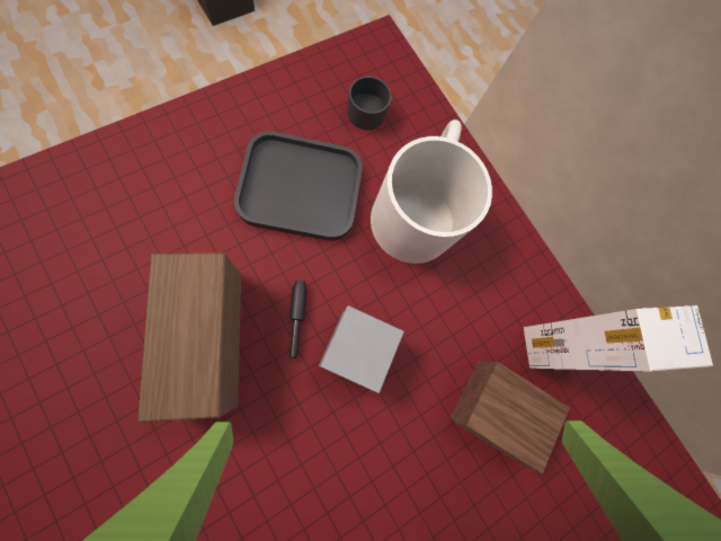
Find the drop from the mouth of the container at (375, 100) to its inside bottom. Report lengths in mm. approximately 20 millimetres
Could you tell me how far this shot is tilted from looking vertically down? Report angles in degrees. approximately 15°
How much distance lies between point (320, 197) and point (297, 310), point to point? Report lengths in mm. approximately 102 millimetres
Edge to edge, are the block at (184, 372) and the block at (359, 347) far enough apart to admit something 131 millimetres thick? no
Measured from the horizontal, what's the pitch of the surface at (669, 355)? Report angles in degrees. approximately 0°
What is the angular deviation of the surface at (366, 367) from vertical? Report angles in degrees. approximately 90°
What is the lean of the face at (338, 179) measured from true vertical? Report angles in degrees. approximately 90°
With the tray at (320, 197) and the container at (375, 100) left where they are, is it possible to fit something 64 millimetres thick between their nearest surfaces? no
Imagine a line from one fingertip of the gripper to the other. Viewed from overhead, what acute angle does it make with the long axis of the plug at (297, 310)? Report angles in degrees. approximately 87°
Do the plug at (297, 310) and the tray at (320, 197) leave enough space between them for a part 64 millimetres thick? no
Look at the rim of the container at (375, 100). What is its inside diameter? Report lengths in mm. approximately 35 millimetres
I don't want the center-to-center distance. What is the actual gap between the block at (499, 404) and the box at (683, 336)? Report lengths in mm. approximately 19 millimetres
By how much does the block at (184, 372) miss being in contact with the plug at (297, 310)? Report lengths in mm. approximately 38 millimetres
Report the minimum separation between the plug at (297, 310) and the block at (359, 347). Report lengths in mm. approximately 18 millimetres
